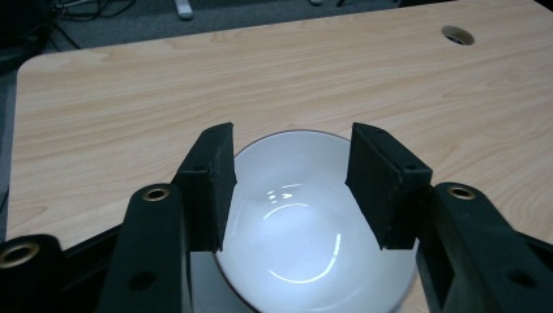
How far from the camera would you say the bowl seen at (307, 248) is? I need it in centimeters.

20.3 cm from the camera.

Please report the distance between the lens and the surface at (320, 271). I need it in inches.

It's about 7.7 in away.

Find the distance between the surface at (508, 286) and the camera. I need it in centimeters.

I'd estimate 4.7 cm.

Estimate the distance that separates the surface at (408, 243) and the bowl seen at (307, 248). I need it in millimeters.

About 126 mm apart.

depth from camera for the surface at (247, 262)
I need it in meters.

I'd estimate 0.188 m.

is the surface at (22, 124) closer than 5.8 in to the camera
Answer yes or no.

No.

